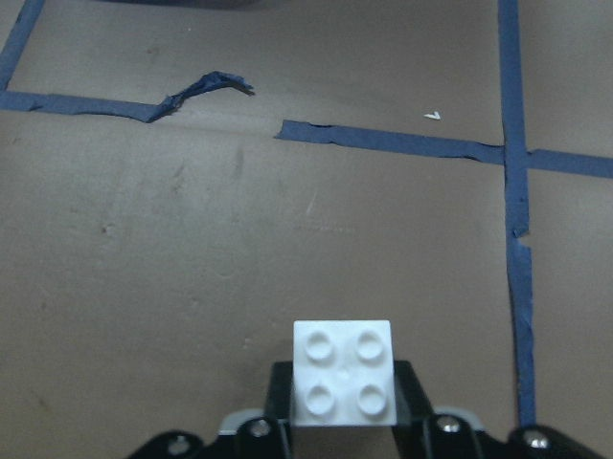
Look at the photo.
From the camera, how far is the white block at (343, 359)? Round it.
Approximately 14 cm.
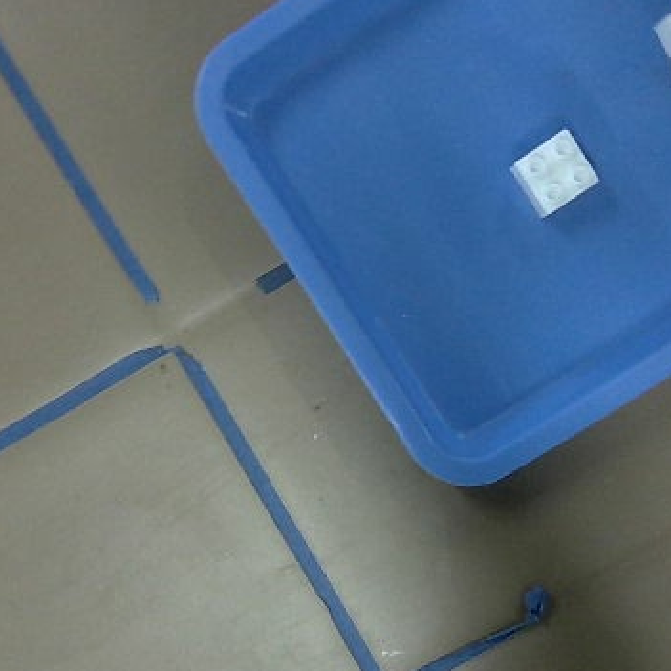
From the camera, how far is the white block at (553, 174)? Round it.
Approximately 46 cm.
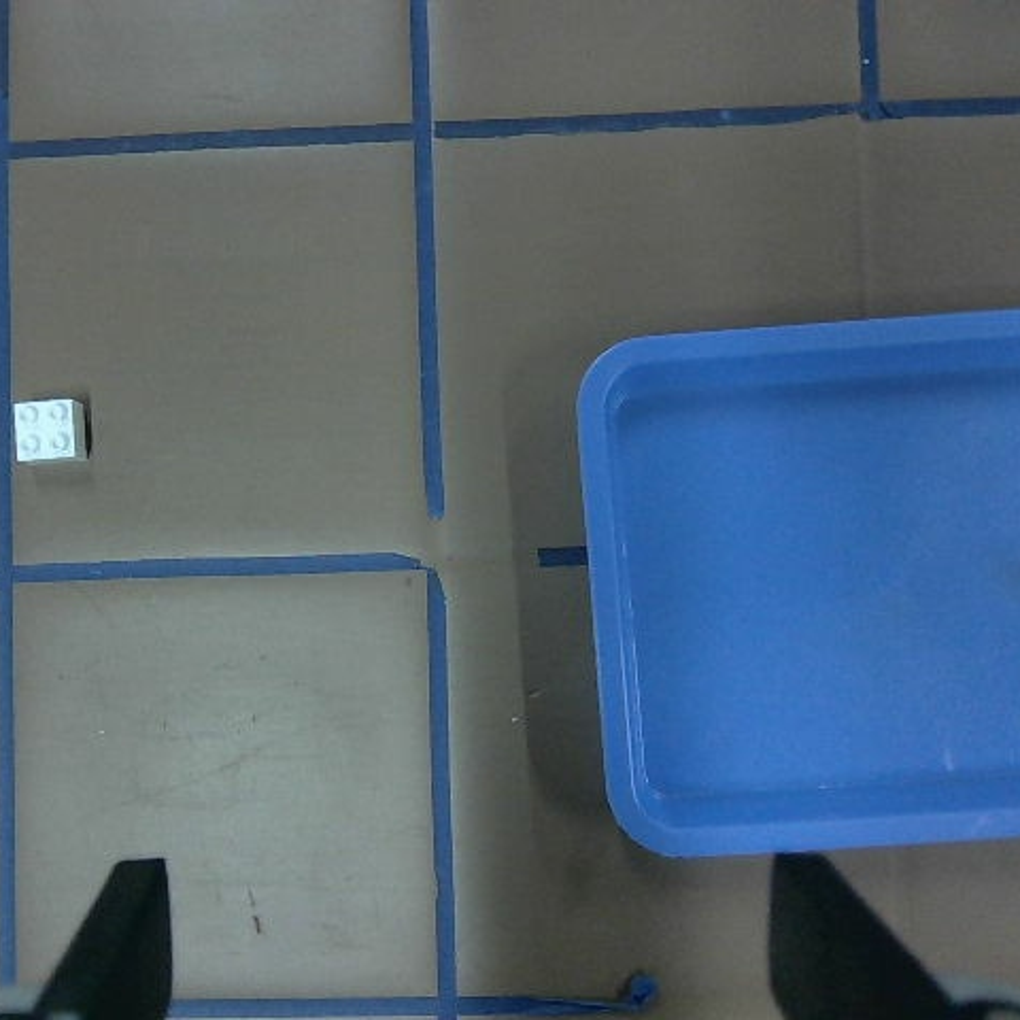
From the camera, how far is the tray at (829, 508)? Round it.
Approximately 53 cm.
